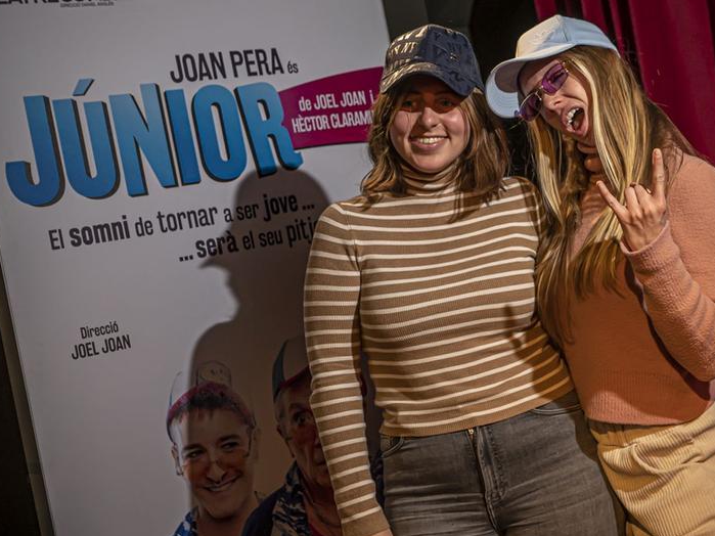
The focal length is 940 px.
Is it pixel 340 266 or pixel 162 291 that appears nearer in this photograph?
pixel 340 266

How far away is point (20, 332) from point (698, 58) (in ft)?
5.26

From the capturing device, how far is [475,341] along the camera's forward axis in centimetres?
178

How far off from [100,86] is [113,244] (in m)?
0.37

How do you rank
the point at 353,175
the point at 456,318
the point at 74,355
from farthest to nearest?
the point at 353,175, the point at 74,355, the point at 456,318

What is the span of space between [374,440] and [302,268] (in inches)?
19.0

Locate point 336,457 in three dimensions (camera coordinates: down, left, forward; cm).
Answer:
(36, 4, 181)

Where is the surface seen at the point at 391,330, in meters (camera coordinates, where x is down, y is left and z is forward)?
(0.12, -0.06, 1.79)

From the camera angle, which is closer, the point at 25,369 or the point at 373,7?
the point at 25,369

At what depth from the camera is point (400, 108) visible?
6.10 feet

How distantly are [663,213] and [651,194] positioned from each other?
0.05m

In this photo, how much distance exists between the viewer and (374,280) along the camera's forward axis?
181cm

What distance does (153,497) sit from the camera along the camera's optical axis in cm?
220

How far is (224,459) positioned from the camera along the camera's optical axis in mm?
2281

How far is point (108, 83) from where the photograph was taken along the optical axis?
224cm

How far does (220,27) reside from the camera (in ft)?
7.83

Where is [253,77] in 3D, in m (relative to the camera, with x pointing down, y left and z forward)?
(-0.48, 0.26, 2.41)

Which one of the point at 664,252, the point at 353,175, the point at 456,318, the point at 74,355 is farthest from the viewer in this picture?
the point at 353,175

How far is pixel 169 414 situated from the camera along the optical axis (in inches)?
87.7

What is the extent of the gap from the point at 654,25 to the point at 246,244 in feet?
3.64

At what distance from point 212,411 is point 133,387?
20 centimetres

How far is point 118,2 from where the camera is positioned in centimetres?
227

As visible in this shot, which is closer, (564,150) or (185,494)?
(564,150)
